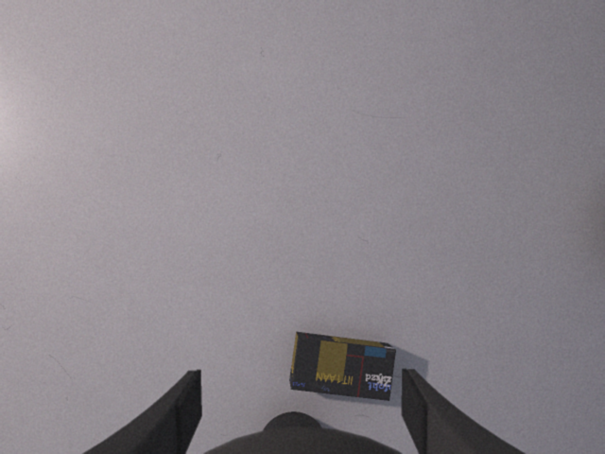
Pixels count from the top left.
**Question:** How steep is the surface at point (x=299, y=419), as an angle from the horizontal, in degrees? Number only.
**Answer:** 88

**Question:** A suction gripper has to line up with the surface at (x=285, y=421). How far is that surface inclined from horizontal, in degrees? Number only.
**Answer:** 88

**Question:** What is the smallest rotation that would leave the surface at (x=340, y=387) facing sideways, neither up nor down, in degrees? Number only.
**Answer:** 90

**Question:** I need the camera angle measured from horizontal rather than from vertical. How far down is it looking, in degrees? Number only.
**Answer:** 85

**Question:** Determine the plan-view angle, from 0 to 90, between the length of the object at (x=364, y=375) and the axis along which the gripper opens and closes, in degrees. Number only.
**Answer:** 8

